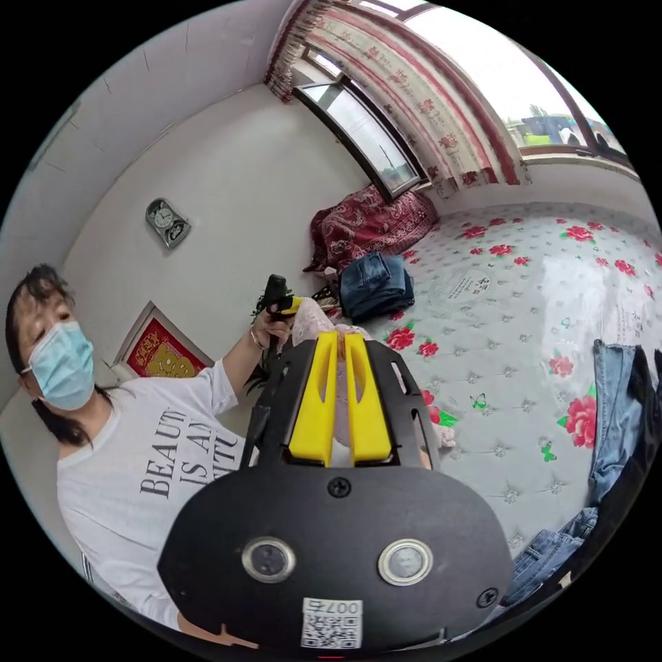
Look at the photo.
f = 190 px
The camera is separated from the surface at 165,245 by 1.19 m.
Measured from the camera, the closer of the surface at 421,285 and the surface at 427,478 is the surface at 427,478.
Depth-wise, of the surface at 490,345 and the surface at 312,169, the nearer is the surface at 490,345.
